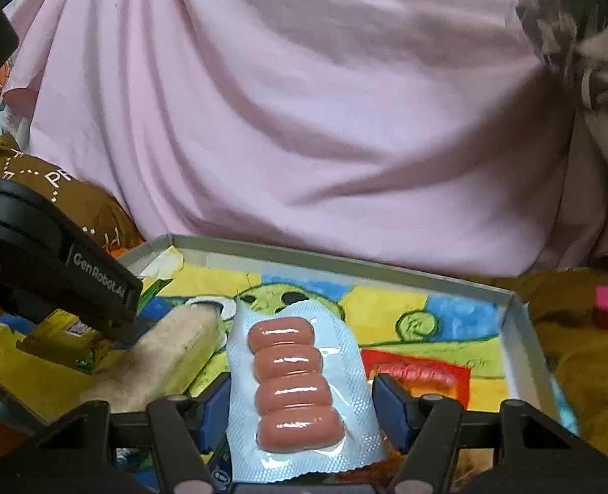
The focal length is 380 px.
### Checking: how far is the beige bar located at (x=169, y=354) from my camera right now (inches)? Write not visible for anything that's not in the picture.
7.7

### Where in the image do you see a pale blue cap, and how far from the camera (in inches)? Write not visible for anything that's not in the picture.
not visible

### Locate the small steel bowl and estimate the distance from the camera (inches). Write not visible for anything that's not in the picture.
not visible

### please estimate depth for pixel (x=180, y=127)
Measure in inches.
16.8

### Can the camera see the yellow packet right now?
yes

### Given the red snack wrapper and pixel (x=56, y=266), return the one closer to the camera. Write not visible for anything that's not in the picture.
pixel (x=56, y=266)

